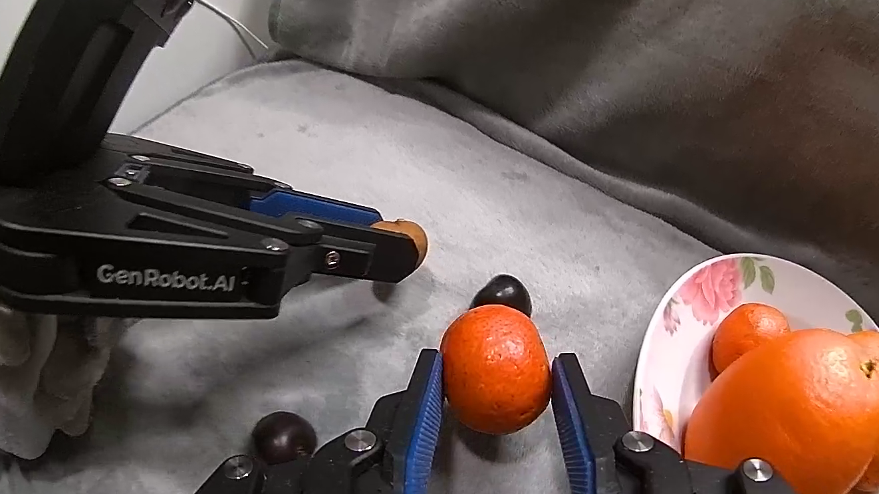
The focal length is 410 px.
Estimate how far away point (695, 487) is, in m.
0.065
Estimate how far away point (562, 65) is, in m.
0.235
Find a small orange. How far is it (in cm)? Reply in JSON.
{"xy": [496, 366], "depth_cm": 10.8}
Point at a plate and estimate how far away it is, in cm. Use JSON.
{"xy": [673, 357], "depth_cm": 14.4}
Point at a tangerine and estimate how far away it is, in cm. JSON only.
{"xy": [802, 402], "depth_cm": 8.1}
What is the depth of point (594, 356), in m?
0.167
